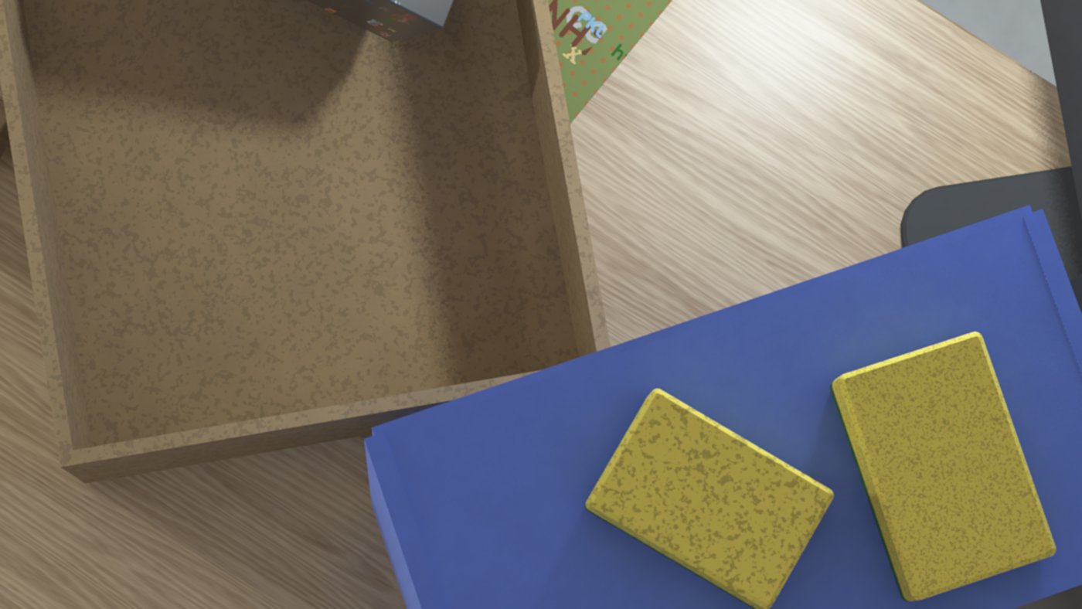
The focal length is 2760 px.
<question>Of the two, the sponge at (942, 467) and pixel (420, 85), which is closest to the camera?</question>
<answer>the sponge at (942, 467)</answer>
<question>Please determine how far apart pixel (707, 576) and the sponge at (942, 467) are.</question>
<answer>0.1 metres</answer>
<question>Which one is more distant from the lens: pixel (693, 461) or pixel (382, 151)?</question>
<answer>pixel (382, 151)</answer>
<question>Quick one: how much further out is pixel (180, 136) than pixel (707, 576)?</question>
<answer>0.5 metres</answer>
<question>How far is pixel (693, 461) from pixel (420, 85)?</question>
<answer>0.5 metres</answer>
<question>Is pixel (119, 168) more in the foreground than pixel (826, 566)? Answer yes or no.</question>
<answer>no</answer>
